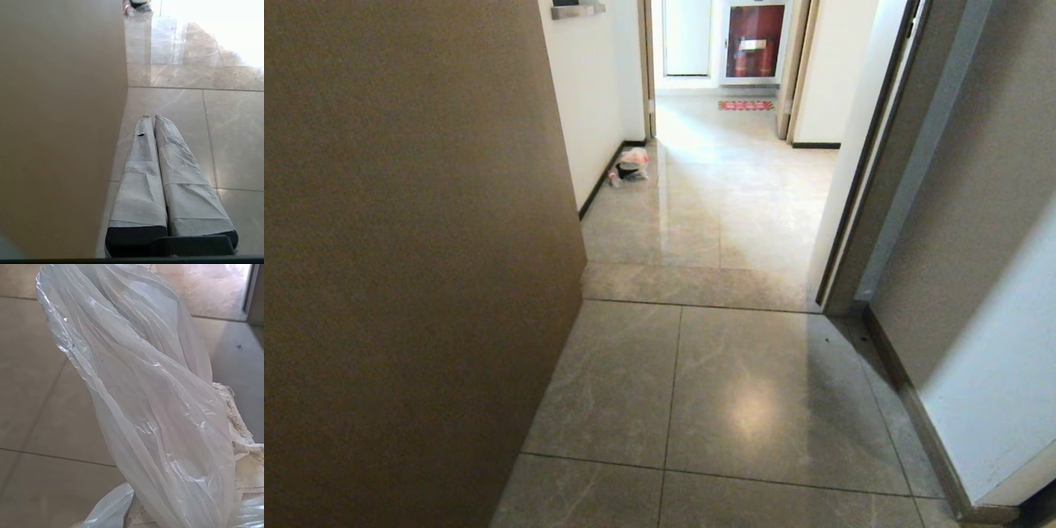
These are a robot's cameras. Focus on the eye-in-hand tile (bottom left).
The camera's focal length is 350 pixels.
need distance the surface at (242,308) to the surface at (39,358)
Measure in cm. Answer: 71.2
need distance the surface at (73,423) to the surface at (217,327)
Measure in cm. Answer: 58.3
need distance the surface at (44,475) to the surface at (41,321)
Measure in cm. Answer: 60.1
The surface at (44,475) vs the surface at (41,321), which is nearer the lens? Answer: surface at (44,475)
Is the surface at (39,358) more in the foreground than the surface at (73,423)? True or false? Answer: False
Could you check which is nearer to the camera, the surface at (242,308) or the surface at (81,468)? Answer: surface at (81,468)
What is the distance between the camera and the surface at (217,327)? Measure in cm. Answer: 117.8
